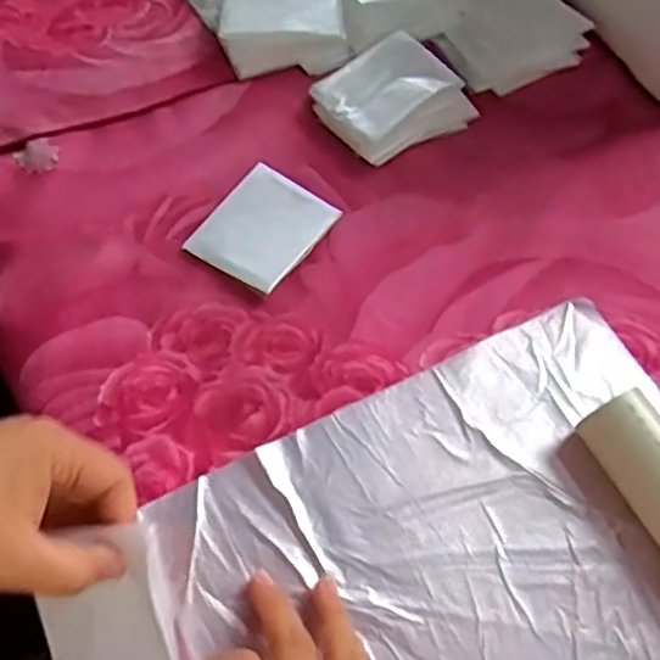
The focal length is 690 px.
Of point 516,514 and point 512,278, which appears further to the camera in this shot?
point 512,278

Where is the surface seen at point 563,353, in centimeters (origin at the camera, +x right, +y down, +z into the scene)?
(13.8, 1.4, 41.0)

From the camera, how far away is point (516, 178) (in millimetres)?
467

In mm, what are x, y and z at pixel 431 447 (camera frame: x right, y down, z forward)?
(55, 64, 376)

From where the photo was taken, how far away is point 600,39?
52.3 centimetres

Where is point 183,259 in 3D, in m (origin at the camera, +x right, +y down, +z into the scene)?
(-0.089, -0.042, 0.421)

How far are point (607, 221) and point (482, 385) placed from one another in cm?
15.3

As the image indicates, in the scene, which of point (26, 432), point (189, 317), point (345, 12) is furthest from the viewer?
point (345, 12)

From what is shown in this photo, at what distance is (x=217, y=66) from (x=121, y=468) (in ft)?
1.045

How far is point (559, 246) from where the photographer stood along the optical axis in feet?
1.458

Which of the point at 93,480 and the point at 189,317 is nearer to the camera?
the point at 93,480

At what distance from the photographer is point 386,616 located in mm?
334

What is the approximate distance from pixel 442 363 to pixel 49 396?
0.220 m

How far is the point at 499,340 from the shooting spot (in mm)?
410

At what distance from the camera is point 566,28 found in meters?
0.515

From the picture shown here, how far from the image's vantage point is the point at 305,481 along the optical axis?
1.186ft

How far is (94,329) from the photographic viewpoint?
1.304ft

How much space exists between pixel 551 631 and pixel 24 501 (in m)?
0.248

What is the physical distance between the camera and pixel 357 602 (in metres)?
0.334

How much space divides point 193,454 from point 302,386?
7.0 centimetres

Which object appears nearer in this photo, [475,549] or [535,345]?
[475,549]

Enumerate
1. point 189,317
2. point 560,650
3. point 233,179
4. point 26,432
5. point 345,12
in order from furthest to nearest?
point 345,12
point 233,179
point 189,317
point 560,650
point 26,432

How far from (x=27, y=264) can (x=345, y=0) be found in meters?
0.284
